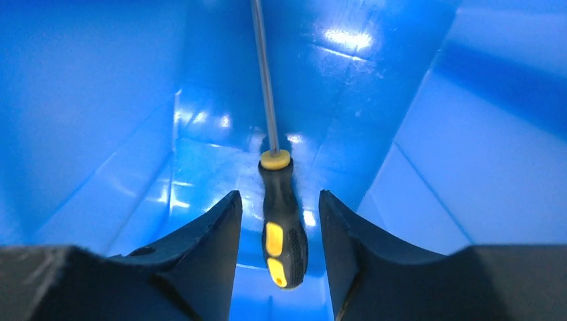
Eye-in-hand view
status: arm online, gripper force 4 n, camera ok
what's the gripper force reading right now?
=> 4 n
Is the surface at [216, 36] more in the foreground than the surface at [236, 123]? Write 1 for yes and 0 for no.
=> 1
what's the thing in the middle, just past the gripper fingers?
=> it's a screwdriver with its handle toward the gripper.
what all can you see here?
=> a screwdriver, a blue bin and two dark gripper fingers.
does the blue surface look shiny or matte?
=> shiny, with bright reflections
